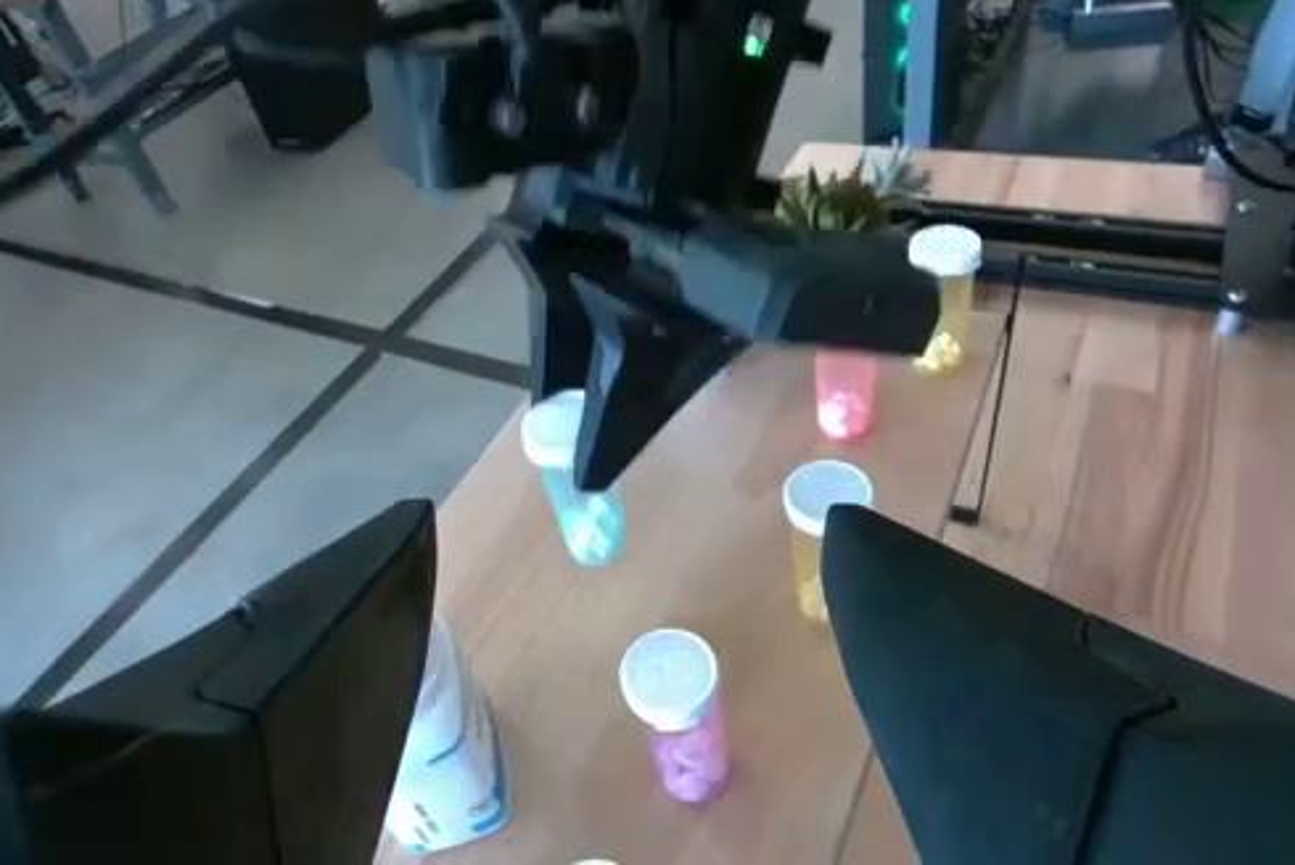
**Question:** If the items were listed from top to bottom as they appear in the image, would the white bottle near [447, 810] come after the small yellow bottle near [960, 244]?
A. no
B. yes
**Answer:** B

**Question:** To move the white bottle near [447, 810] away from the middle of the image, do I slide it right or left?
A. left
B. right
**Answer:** A

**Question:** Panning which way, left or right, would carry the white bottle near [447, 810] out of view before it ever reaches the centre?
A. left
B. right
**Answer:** B

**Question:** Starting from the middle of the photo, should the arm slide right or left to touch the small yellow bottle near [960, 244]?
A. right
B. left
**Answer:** A

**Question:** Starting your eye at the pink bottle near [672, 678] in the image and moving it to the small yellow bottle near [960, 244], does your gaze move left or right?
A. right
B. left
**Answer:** A

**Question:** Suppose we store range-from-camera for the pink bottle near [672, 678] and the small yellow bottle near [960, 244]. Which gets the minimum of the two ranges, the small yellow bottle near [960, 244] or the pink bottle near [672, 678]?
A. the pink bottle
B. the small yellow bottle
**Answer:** A

